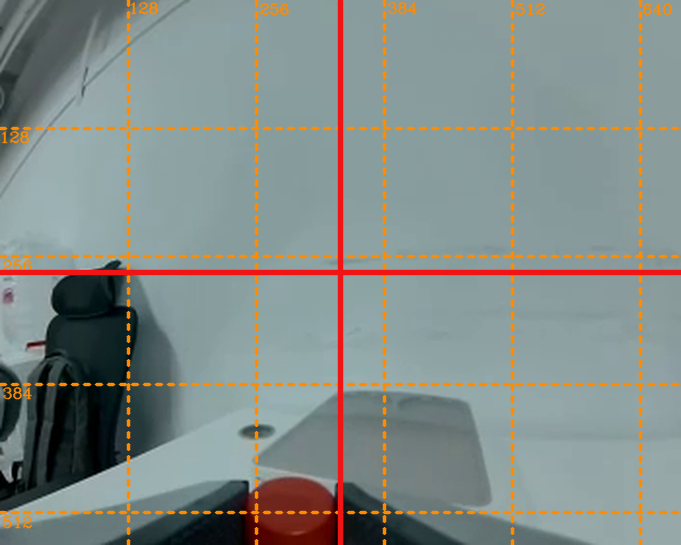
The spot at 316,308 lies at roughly 577 millimetres from the camera.
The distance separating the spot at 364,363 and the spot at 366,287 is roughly 142 millimetres.
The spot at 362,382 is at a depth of 531 millimetres.
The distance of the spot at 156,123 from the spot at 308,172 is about 609 millimetres.
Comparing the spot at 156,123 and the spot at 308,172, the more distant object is the spot at 156,123.
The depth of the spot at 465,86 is 537 millimetres.
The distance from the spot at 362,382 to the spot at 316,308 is 171 millimetres.
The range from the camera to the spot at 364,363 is 535 millimetres.
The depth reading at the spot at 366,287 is 551 millimetres.
